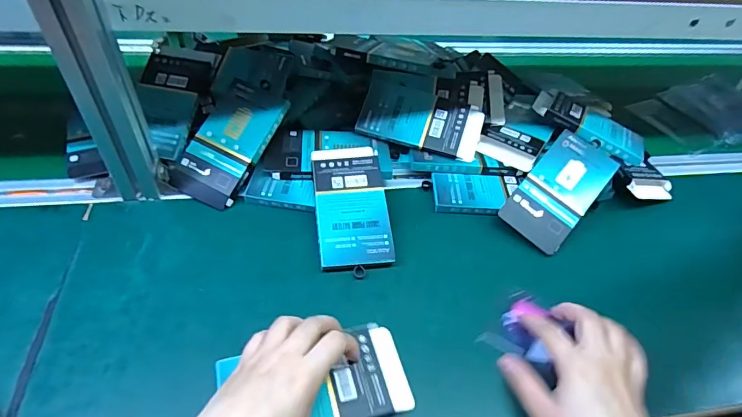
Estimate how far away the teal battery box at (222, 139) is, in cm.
50.9
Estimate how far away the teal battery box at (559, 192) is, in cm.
51.4
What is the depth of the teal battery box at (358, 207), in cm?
48.2
